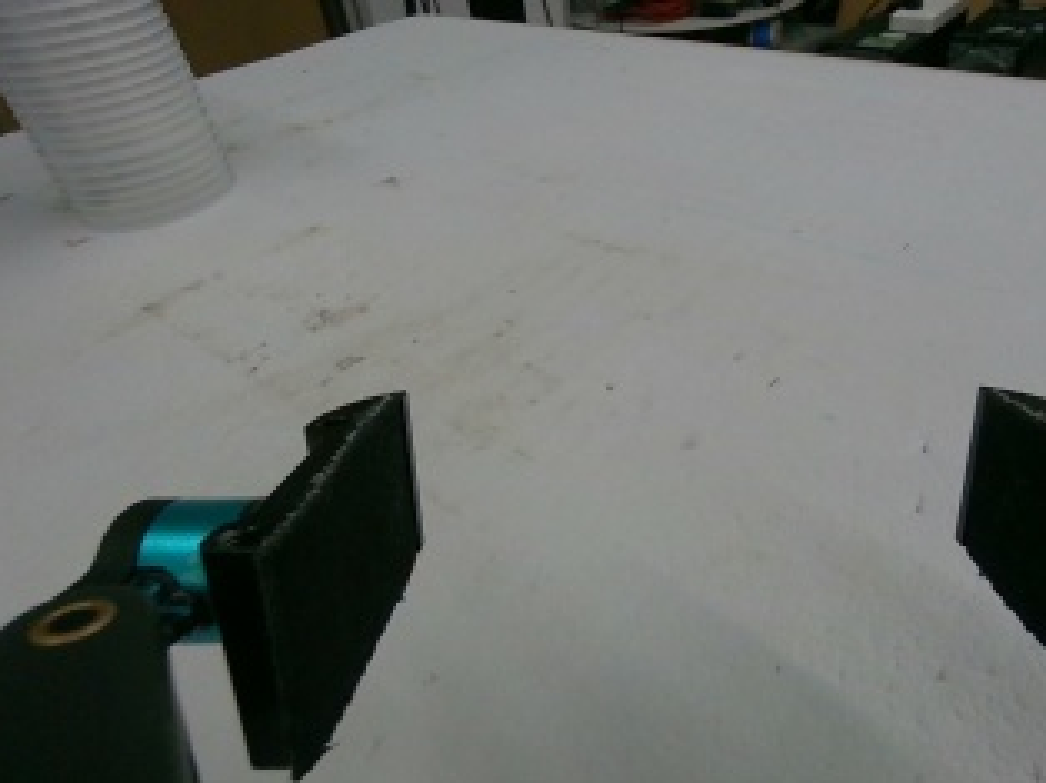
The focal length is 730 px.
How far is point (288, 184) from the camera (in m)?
0.341
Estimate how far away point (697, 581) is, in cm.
15.0
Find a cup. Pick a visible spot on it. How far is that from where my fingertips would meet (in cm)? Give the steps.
Where the fingertips would meet: at (669, 441), depth ≈ 11.2 cm
Cup: at (98, 101), depth ≈ 29.1 cm
Ahead = object depth - fingertip depth = 29.1 - 11.2 = 17.9 cm
Right of the fingertips ≈ -21.7 cm
Down from the fingertips ≈ -12.7 cm
Distance = √(ahead² + right² + down²) = √(17.9² + (-21.7)² + (-12.7)²) = 30.9 cm
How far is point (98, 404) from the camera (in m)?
0.217
